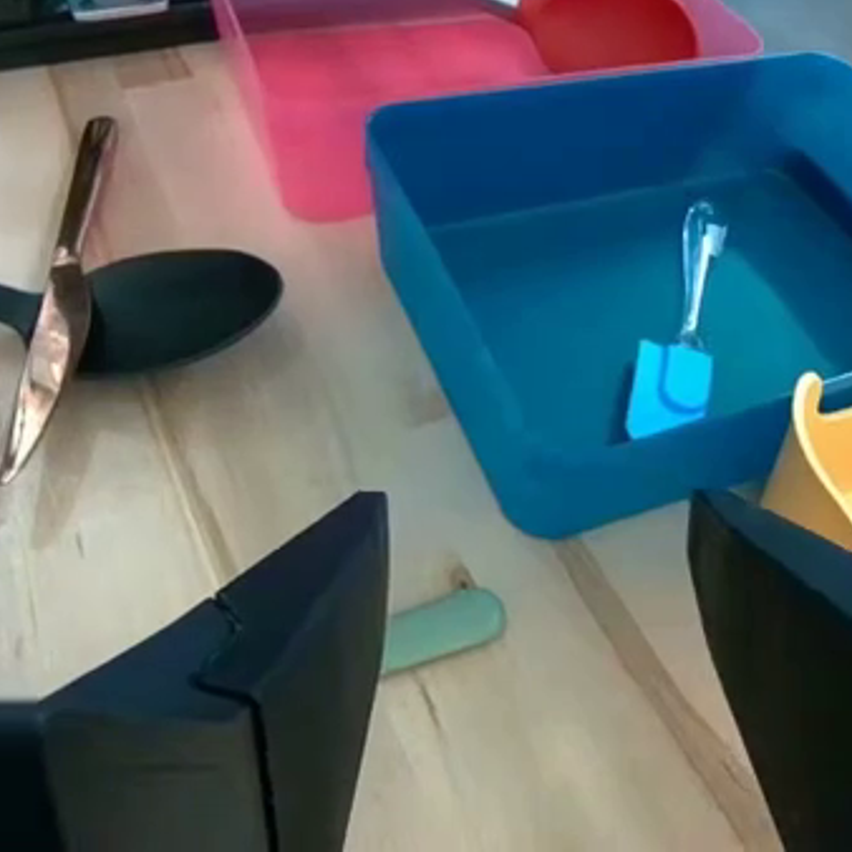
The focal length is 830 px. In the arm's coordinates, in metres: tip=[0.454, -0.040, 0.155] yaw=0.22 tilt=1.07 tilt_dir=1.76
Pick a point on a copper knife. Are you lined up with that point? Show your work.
Copper knife: at (64, 308)
Going straight down, the gripper lands at: (480, 832)
Gap right in the picture ≈ -0.163 m
Gap up in the picture ≈ 0.173 m
Picture right, in the arm's axes = (cos(yaw), sin(yaw)) = (cos(0.22), sin(0.22)) = (0.976, 0.218)
Picture up, in the arm's axes = (-sin(yaw), cos(yaw)) = (-0.218, 0.976)
Move = gap right · picture right + gap up · picture up = -0.163 · (0.976, 0.218) + 0.173 · (-0.218, 0.976) = (-0.197, 0.133) m
New position = tip + move = (0.454, -0.040) + (-0.197, 0.133) = (0.257, 0.093) m
Distance to move = √((-0.197)² + 0.133²) = 0.238 m
Lined up (within 0.02 m)? 0.238 ≥ 0.02, so no
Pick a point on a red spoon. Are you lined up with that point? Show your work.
Red spoon: at (601, 23)
Going straight down, the gripper lands at: (480, 832)
Gap right in the picture ≈ 0.064 m
Gap up in the picture ≈ 0.400 m
Picture right, in the arm's axes = (cos(yaw), sin(yaw)) = (cos(0.22), sin(0.22)) = (0.976, 0.218)
Picture up, in the arm's axes = (-sin(yaw), cos(yaw)) = (-0.218, 0.976)
Move = gap right · picture right + gap up · picture up = 0.064 · (0.976, 0.218) + 0.400 · (-0.218, 0.976) = (-0.025, 0.404) m
New position = tip + move = (0.454, -0.040) + (-0.025, 0.404) = (0.429, 0.364) m
Distance to move = √((-0.025)² + 0.404²) = 0.405 m
Lined up (within 0.02 m)? 0.405 ≥ 0.02, so no
